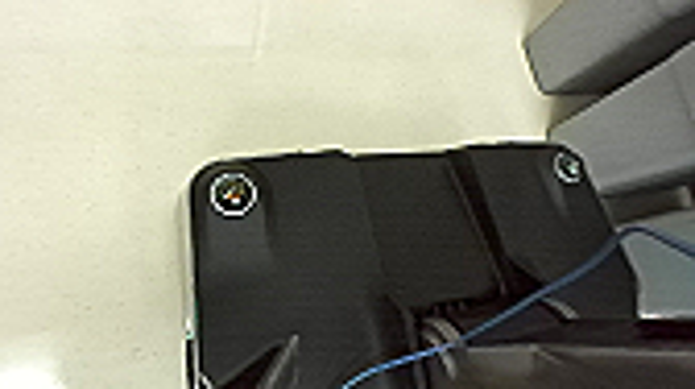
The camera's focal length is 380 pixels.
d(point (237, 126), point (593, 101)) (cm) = 106
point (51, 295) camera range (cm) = 62
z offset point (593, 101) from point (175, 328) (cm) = 49
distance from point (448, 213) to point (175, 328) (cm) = 50
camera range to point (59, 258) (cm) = 64
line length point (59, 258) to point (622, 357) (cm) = 77
